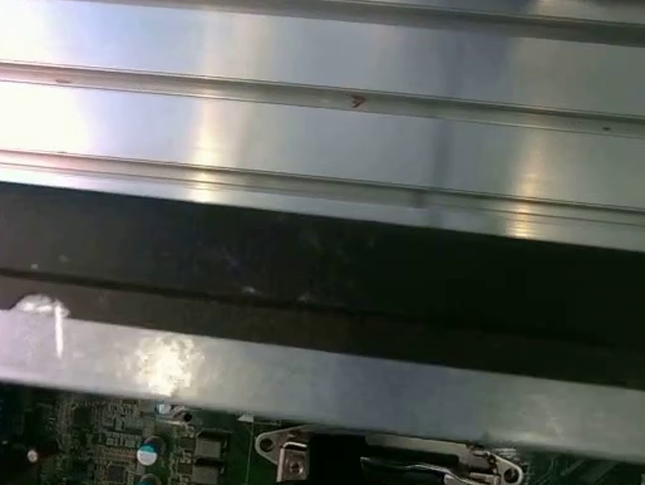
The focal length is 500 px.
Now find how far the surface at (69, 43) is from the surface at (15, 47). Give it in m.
0.024 metres.
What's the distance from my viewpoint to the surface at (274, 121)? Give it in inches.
9.0 inches.
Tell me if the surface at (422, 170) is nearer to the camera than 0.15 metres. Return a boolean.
False
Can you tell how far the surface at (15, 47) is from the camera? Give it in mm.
212 millimetres.
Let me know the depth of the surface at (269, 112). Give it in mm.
228 millimetres.
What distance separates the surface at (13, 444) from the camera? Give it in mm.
190 millimetres.
